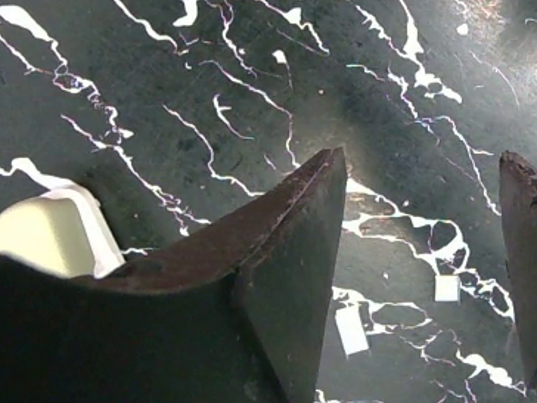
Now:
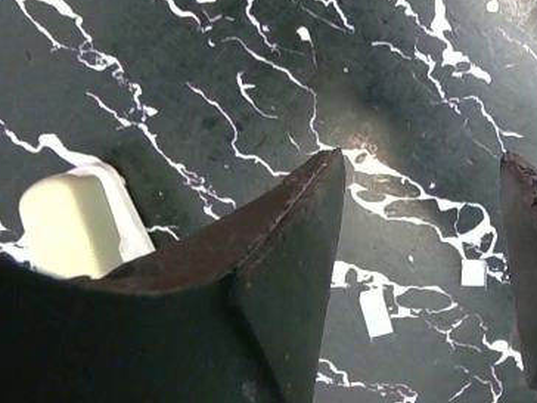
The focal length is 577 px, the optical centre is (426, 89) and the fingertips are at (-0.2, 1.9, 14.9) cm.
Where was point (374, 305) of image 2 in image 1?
[350, 322]
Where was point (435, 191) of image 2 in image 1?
[409, 208]
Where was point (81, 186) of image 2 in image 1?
[56, 209]
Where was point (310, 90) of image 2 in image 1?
[286, 112]
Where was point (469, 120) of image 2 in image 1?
[442, 139]
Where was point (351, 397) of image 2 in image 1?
out of view
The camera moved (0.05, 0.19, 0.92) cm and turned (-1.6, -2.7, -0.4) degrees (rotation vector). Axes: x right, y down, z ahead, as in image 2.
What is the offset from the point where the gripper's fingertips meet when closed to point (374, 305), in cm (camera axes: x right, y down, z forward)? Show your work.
In image 1: (350, 322)
Lens distortion: small
Without the rotation = (350, 322) rotated by (1.6, 2.7, 0.4) degrees = (377, 302)
Shift in x = 377 - 374 = 3 px, too small to triangulate
Depth by eye: about 29.3 cm
Right of the camera = (x - centre x) * depth / focal length = (374 - 426) * 29.3 / 577 = -2.6 cm
Down from the camera = (y - centre y) * depth / focal length = (305 - 89) * 29.3 / 577 = 11.0 cm
From the fingertips = (right, down, depth) - fingertips = (-2.6, 11.0, 29.3) - (-0.2, 1.9, 14.9) = (-2.4, 9.1, 14.4) cm
Between the fingers? no
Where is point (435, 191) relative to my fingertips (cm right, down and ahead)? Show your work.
In image 1: (409, 208)
Lens distortion: small
Without the rotation = (409, 208) rotated by (1.6, 2.7, 0.4) degrees = (435, 191)
Shift in x = 435 - 435 = 0 px, too small to triangulate
Depth by eye: about 28.6 cm
Right of the camera = (x - centre x) * depth / focal length = (435 - 426) * 28.6 / 577 = 0.4 cm
Down from the camera = (y - centre y) * depth / focal length = (191 - 89) * 28.6 / 577 = 5.1 cm
From the fingertips = (right, down, depth) - fingertips = (0.4, 5.1, 28.6) - (-0.2, 1.9, 14.9) = (0.6, 3.2, 13.7) cm
Between the fingers? no
